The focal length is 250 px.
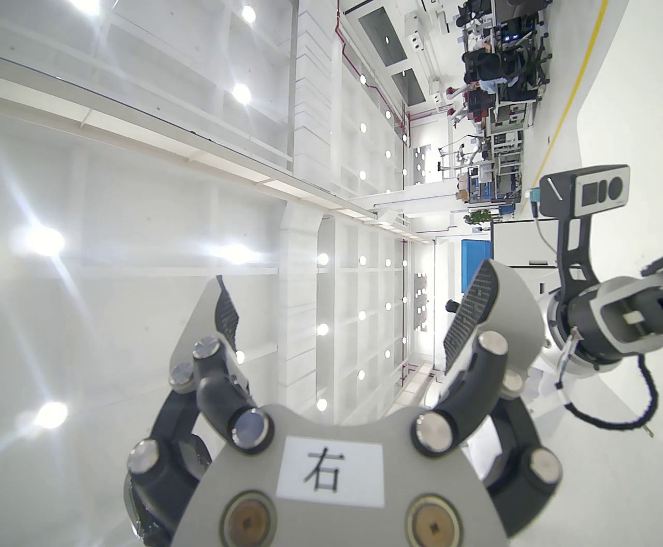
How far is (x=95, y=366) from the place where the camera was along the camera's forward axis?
236.5 centimetres

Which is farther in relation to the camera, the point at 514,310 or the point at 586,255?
the point at 586,255

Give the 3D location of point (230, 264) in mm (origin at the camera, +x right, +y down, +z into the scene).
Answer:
(-1438, 82, 3638)

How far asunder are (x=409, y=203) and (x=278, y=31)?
4211mm

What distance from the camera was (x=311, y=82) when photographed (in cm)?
425.1

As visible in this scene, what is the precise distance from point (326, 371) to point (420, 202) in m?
4.25

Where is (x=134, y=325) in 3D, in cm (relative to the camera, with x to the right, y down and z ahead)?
(-224.1, 77.9, 275.5)

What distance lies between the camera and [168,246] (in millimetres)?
3070

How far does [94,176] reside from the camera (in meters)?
2.48

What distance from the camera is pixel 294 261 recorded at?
13.927 ft

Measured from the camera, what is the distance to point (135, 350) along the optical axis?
8.895ft

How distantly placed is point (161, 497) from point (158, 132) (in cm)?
293.8

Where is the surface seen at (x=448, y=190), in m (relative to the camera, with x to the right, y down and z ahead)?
(2.724, -1.549, 5.528)

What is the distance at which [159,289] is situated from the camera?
9.848 feet

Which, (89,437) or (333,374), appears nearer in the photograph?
(89,437)

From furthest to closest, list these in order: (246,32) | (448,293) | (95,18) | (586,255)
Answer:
(448,293)
(246,32)
(95,18)
(586,255)

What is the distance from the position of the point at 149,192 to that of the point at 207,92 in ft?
5.69

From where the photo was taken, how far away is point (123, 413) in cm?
257.2

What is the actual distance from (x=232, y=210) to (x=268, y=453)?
3.98m

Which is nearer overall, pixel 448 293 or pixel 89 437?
pixel 89 437

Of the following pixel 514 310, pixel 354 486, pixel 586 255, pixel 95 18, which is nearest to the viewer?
pixel 354 486

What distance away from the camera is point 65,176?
2265 mm

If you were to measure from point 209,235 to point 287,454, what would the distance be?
12.409 feet
